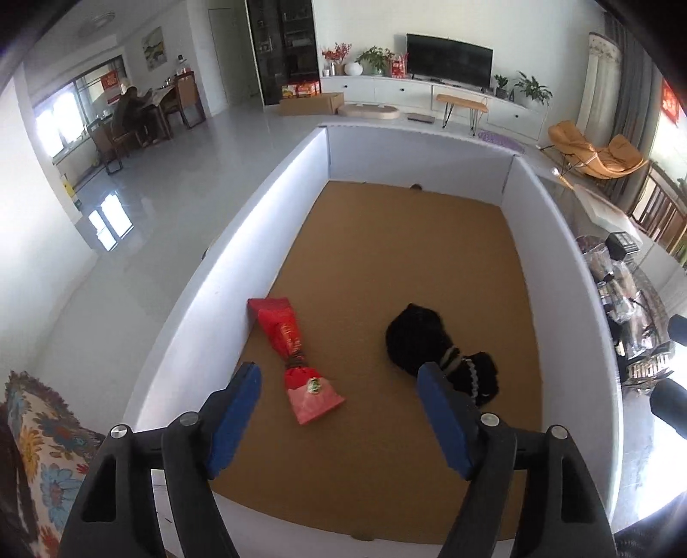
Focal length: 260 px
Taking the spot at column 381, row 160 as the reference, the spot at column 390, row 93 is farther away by 1.754 m.
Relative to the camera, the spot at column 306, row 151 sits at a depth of 0.298 m.
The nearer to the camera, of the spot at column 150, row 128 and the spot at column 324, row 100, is the spot at column 324, row 100.
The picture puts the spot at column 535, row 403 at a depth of 0.180 m.
